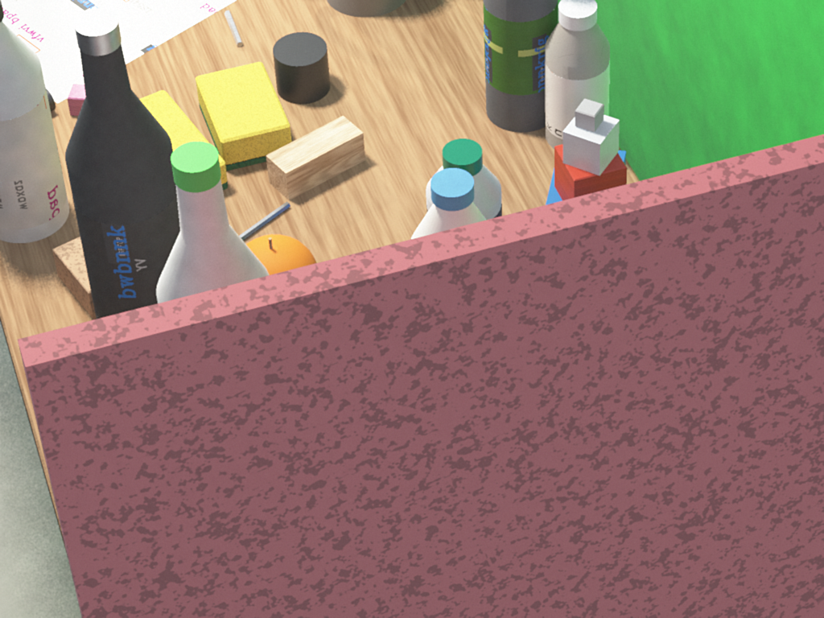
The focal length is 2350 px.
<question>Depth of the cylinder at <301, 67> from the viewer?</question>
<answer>1.95 meters</answer>
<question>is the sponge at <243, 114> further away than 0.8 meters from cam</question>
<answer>yes</answer>
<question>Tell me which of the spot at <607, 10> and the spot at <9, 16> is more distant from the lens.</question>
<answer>the spot at <607, 10></answer>
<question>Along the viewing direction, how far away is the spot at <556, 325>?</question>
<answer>1.24 meters</answer>
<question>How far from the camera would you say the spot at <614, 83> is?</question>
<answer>2.61 meters</answer>
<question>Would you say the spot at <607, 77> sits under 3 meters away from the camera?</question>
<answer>yes</answer>
